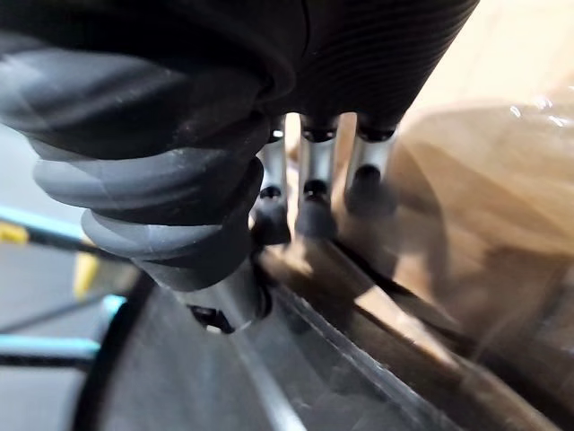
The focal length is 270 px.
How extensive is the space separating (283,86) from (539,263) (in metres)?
0.128

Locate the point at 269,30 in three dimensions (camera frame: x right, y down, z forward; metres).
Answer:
(-0.002, -0.034, 0.047)

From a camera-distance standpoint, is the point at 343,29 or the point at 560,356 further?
the point at 560,356

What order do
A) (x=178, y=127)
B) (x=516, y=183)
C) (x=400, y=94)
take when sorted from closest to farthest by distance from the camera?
(x=178, y=127)
(x=400, y=94)
(x=516, y=183)

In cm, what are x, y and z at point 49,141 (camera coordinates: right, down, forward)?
(-4.3, -1.6, 4.9)

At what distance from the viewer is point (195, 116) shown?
49 mm

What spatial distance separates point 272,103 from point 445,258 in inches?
4.30

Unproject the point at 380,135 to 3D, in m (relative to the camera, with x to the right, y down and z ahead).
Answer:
(0.042, -0.039, 0.115)

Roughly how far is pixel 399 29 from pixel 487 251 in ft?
0.364

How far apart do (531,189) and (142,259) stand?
170 millimetres

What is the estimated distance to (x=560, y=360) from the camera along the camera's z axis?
9.0 centimetres

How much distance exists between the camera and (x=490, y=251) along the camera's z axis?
127mm

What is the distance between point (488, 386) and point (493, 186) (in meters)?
0.096

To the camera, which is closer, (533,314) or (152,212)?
(152,212)

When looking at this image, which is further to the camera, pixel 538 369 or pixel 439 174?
pixel 439 174

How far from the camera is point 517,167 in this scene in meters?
0.136

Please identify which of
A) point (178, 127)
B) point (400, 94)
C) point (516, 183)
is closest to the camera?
point (178, 127)

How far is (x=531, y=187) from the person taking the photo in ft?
0.429

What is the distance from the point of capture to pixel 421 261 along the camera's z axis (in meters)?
0.137

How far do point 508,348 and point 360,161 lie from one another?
9.5cm

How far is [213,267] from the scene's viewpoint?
0.087 meters

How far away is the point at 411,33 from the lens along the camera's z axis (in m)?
0.063

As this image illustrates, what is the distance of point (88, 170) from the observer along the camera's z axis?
5.4 cm
